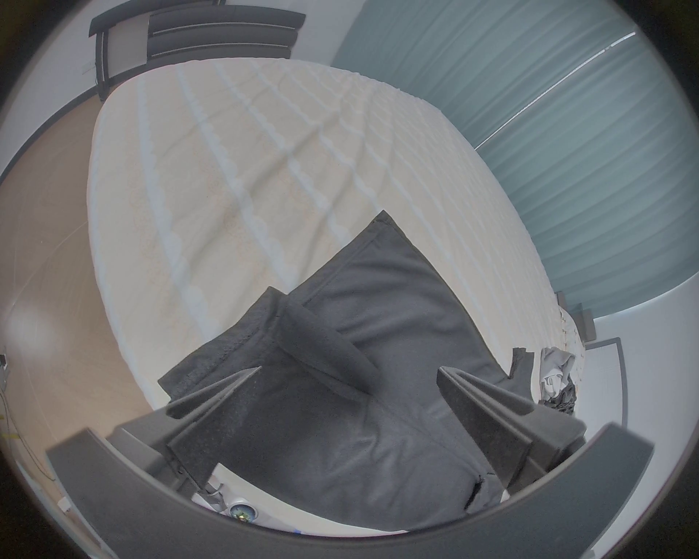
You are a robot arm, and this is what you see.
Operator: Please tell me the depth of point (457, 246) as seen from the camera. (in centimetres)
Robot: 31.0
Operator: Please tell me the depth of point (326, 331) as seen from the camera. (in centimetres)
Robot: 15.0
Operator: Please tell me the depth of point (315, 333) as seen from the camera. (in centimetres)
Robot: 14.6
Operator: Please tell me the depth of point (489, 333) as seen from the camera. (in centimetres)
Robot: 28.6
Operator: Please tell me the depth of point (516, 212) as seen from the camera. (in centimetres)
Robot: 79.6
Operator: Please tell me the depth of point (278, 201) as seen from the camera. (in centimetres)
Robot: 17.8
